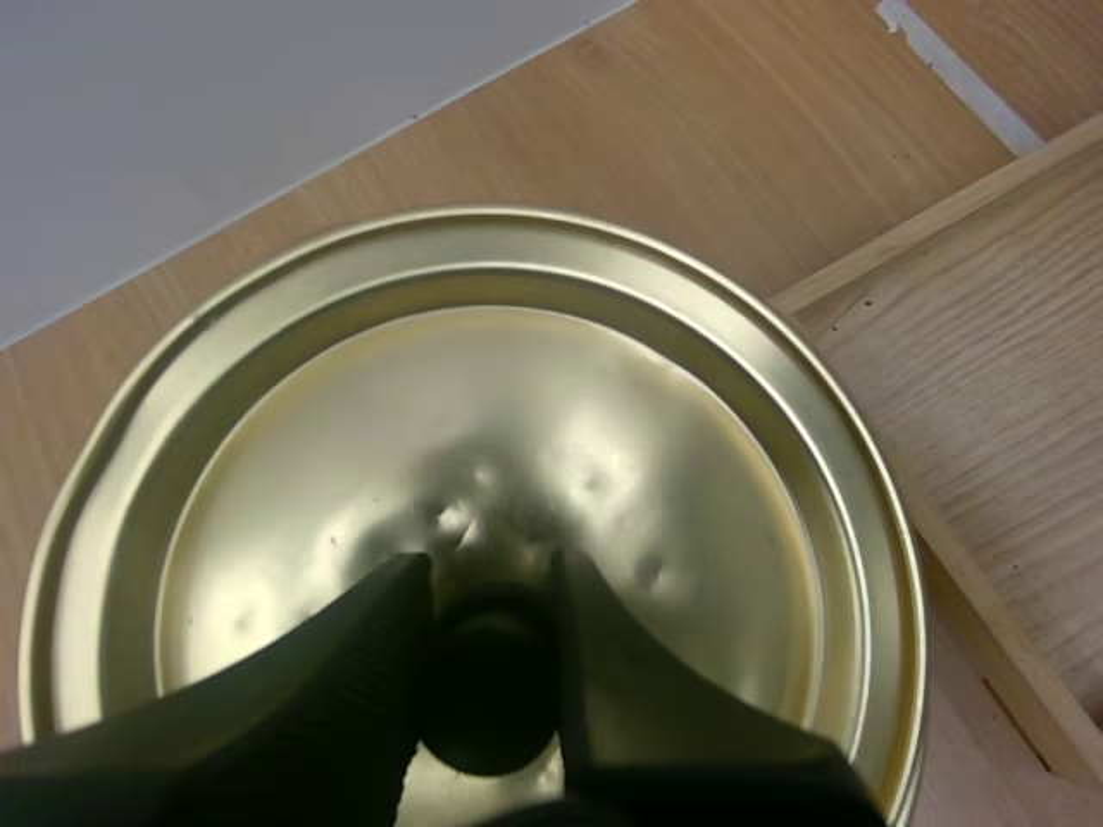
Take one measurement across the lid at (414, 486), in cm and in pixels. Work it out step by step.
True size ≈ 16.8 cm
Edge pixels: (83, 455), (907, 533)
Apparent size = √((907 - 83)² + (533 - 455)²) = 828 px
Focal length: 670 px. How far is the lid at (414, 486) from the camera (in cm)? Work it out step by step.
Depth = focal length × true size / apparent size = 670 × 16.8 / 828 = 13.6 cm
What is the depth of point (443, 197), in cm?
26.3
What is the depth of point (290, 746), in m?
0.07
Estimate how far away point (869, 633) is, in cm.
13.2
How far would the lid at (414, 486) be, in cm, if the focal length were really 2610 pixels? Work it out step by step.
Depth = focal length × true size / apparent size = 2610 × 16.8 / 828 = 53.0 cm
